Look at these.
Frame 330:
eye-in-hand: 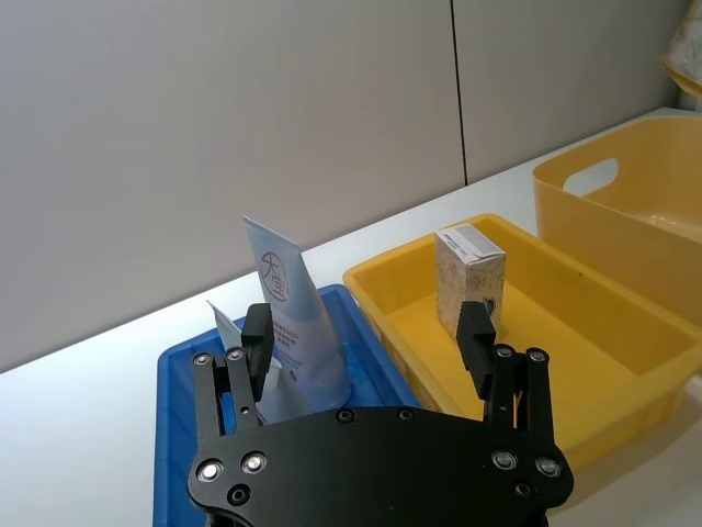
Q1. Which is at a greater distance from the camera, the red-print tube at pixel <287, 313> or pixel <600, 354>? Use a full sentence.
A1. Of the red-print tube at pixel <287, 313> and pixel <600, 354>, the more remote from the camera is pixel <600, 354>.

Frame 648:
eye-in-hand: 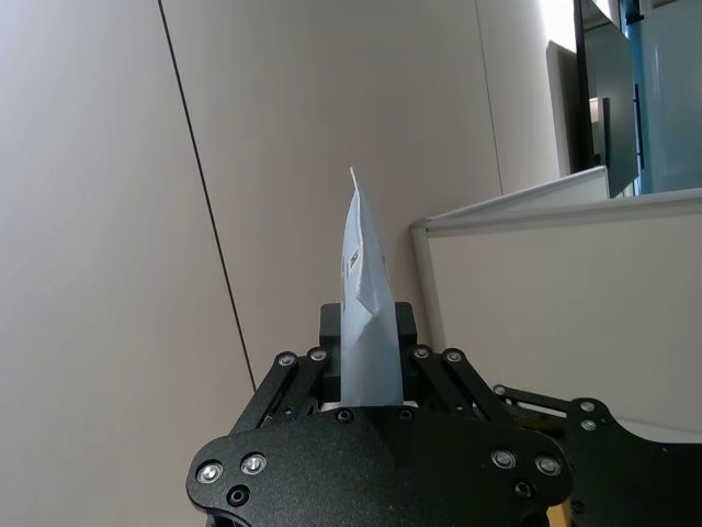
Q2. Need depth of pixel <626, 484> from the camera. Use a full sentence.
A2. Pixel <626, 484> has a depth from the camera of 0.166m.

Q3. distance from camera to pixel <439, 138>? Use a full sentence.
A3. The depth at pixel <439, 138> is 0.796m.

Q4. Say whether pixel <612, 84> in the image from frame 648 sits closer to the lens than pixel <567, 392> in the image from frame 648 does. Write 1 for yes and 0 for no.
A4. 0

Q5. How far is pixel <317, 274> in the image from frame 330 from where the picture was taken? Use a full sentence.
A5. Pixel <317, 274> in the image from frame 330 appears at a camera distance of 0.551m.

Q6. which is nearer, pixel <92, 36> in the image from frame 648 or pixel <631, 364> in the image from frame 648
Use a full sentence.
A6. Of pixel <631, 364> in the image from frame 648 and pixel <92, 36> in the image from frame 648, the one nearer the lens is pixel <92, 36> in the image from frame 648.

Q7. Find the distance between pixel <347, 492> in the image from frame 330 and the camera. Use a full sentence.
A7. The distance from the camera to pixel <347, 492> in the image from frame 330 is 0.103m.

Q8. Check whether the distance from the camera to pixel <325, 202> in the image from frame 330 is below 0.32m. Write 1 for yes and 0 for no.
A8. 0

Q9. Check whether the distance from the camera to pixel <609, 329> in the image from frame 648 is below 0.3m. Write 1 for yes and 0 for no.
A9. 0

